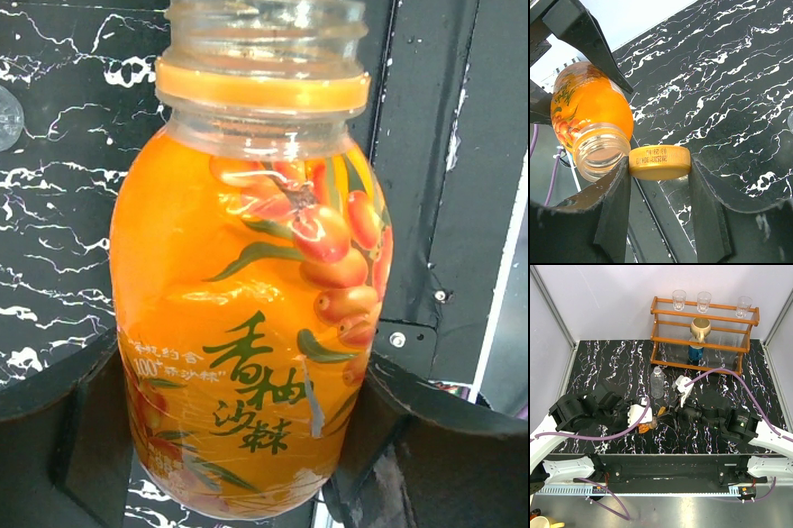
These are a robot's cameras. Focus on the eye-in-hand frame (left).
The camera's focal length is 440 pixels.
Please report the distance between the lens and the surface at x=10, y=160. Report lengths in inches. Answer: 16.4
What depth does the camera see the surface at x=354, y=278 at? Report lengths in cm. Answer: 8.2
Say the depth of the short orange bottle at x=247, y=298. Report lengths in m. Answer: 0.079
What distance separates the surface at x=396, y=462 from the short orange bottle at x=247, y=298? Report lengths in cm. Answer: 4.1
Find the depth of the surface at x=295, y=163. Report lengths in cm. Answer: 7.5
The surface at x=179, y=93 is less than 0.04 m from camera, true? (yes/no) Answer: No
